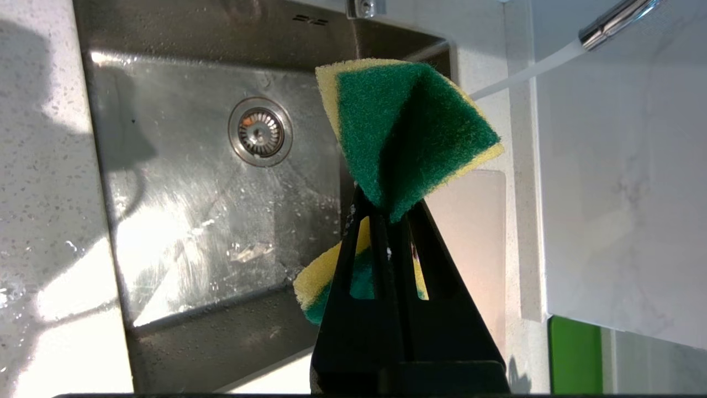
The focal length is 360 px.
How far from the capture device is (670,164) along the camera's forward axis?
47.6cm

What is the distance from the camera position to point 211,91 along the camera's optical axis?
0.541 meters

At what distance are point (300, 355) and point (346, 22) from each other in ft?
1.350

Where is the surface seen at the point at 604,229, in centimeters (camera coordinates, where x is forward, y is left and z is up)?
(54.3, -37.9, -3.7)

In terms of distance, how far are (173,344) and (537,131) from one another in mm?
622

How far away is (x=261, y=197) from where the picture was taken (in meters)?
0.582

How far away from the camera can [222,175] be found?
54.8cm

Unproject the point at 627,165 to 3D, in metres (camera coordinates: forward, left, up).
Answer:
(0.512, -0.390, 0.057)

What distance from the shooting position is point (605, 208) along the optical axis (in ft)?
1.769

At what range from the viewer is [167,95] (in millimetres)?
505

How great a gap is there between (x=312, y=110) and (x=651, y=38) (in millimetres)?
500

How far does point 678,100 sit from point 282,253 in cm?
59.8

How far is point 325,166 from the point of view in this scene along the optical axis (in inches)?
25.56

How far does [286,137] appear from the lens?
2.003 feet

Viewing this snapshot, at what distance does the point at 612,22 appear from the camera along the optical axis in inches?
11.67

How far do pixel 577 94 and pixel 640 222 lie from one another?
209 mm

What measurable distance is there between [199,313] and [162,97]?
12.28 inches

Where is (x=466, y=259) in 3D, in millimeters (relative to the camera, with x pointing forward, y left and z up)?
(583, -180, -88)
